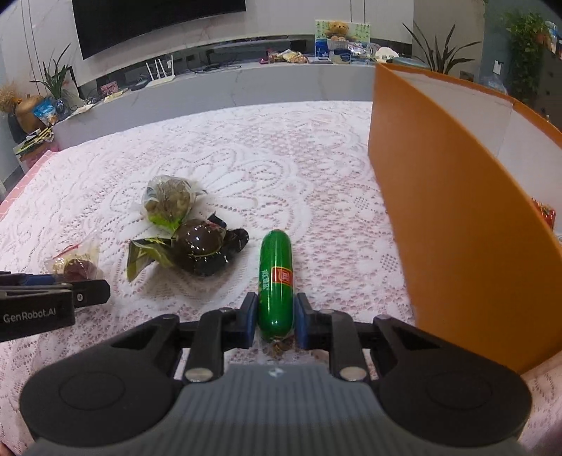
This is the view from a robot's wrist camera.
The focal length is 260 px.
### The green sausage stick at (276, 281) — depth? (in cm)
14.3

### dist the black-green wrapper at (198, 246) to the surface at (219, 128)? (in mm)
290

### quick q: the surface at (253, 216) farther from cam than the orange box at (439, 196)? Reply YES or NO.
YES.

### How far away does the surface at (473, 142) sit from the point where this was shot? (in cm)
8.9

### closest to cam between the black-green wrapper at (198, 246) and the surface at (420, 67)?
black-green wrapper at (198, 246)

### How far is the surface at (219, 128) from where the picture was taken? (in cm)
40.0

